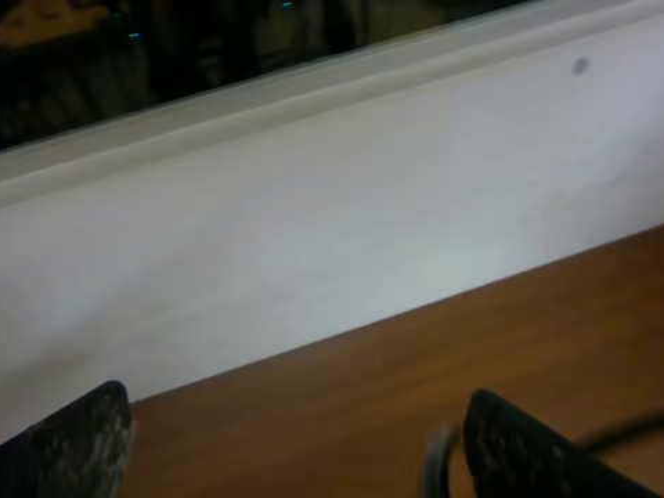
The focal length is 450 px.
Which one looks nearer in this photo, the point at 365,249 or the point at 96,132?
the point at 96,132

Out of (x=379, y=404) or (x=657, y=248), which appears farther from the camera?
(x=657, y=248)

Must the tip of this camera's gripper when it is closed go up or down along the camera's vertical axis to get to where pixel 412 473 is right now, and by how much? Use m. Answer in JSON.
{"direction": "down", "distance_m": 0.232}

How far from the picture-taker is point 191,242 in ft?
1.606

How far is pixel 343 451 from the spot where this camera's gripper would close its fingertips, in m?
0.515

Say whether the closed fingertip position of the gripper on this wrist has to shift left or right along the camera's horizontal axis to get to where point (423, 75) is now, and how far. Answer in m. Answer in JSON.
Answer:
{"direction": "right", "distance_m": 0.098}

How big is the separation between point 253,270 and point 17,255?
249mm

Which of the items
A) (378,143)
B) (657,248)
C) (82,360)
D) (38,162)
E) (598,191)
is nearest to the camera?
(38,162)

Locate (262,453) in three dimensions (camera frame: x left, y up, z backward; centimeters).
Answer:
(9.0, -26.1, -56.9)

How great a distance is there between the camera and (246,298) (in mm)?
574

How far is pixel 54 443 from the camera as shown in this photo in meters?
0.064

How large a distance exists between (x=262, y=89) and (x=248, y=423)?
428 millimetres

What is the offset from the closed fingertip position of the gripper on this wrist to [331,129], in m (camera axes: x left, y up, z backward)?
(-0.005, 0.154, -0.359)

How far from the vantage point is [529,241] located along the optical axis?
683 millimetres

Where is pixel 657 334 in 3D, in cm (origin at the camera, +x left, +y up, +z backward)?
(-44.2, -11.6, -63.1)

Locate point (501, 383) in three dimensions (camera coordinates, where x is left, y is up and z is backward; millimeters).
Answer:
(-222, -178, -603)

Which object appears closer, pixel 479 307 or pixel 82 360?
pixel 82 360

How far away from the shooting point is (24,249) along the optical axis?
42.9cm

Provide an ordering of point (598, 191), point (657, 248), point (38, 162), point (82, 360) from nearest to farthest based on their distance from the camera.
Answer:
1. point (38, 162)
2. point (82, 360)
3. point (598, 191)
4. point (657, 248)

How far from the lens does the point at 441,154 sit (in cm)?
52.1

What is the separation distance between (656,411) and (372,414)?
13.35 inches

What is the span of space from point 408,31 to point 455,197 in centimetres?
20.5

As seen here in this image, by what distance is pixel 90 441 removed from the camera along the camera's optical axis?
7.4cm

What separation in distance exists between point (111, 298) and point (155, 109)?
0.221m

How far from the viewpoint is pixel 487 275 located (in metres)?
0.709

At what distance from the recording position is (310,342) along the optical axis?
678 millimetres

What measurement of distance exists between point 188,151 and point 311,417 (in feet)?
1.243
